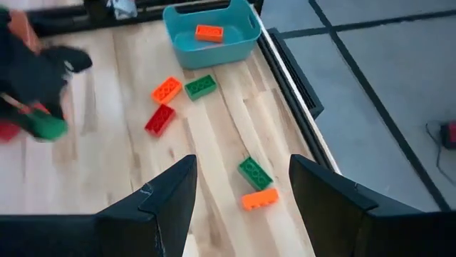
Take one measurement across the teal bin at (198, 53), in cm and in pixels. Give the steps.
Physical span ≈ 22.0 cm
Edge pixels: (170, 38), (260, 30)
Span in the image = √((260 − 170)² + (38 − 30)²) = 90 px
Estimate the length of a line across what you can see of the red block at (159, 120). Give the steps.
Physical span ≈ 6.6 cm
Edge pixels: (151, 133), (169, 107)
Span in the image = √((169 − 151)² + (133 − 107)²) = 32 px
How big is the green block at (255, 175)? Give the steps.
Physical span ≈ 6.4 cm
Edge pixels: (242, 162), (266, 186)
Span in the image = √((266 − 242)² + (186 − 162)²) = 34 px
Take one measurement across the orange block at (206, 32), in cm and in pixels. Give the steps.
Physical span ≈ 6.5 cm
Edge pixels: (196, 31), (222, 35)
Span in the image = √((222 − 196)² + (35 − 31)²) = 26 px
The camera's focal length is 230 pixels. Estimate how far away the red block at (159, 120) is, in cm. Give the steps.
Depth = focal length × physical span / span in the image = 230 × 6.6 / 32 = 47.4 cm
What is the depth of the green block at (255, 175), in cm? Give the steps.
Depth = focal length × physical span / span in the image = 230 × 6.4 / 34 = 43.3 cm
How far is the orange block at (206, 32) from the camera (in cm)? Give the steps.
Depth = focal length × physical span / span in the image = 230 × 6.5 / 26 = 57.5 cm
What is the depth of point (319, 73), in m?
1.688
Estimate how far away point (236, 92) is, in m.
0.536
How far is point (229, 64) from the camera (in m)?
0.569
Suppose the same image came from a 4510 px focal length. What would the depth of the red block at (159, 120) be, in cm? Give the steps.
Depth = focal length × physical span / span in the image = 4510 × 6.6 / 32 = 930.2 cm
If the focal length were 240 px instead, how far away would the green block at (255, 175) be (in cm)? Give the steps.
Depth = focal length × physical span / span in the image = 240 × 6.4 / 34 = 45.2 cm
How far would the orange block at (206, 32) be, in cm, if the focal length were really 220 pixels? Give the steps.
Depth = focal length × physical span / span in the image = 220 × 6.5 / 26 = 55.0 cm
